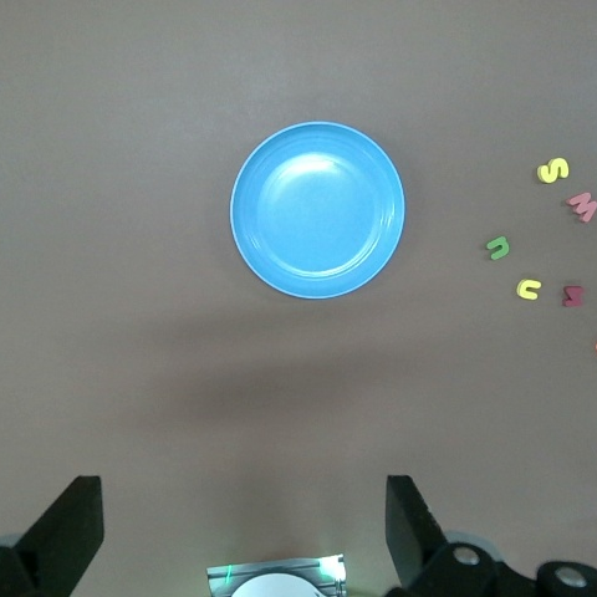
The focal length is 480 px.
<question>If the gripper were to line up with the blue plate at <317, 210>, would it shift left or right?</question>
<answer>My answer: right.</answer>
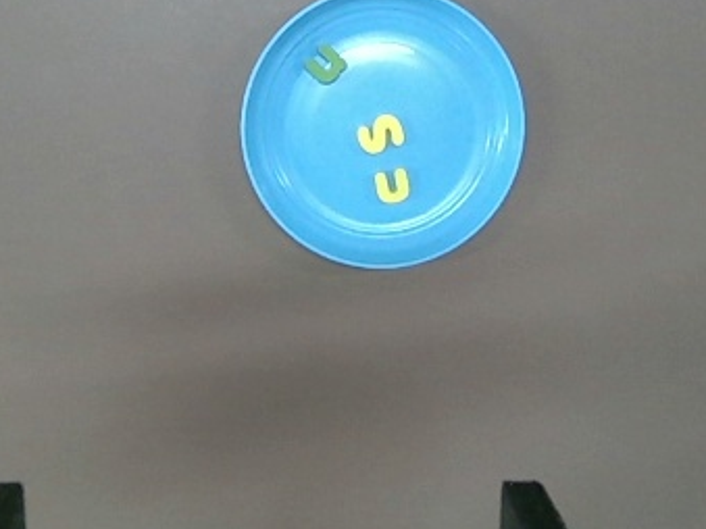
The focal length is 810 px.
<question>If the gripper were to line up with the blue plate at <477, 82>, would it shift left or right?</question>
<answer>My answer: right.</answer>
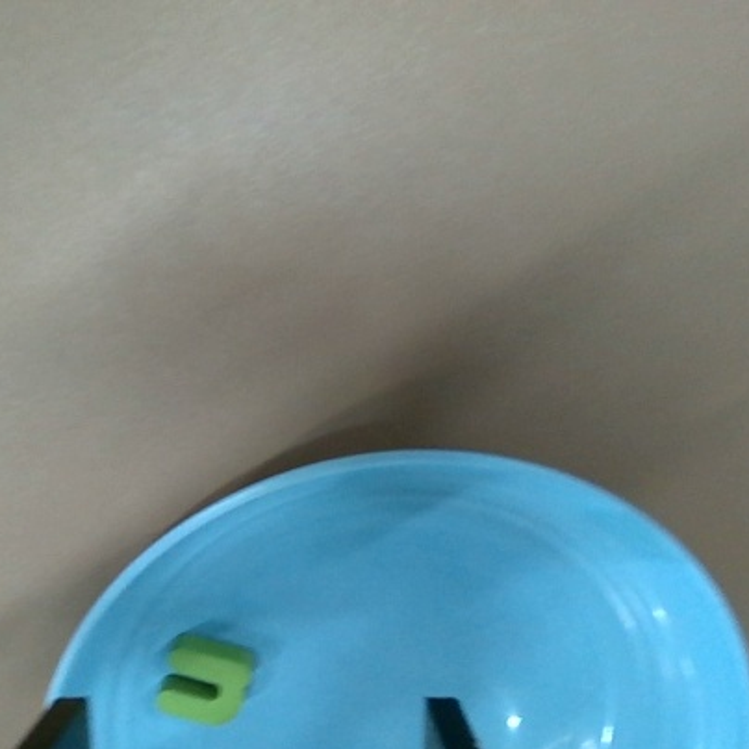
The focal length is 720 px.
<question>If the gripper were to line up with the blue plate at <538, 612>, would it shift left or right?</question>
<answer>My answer: right.</answer>
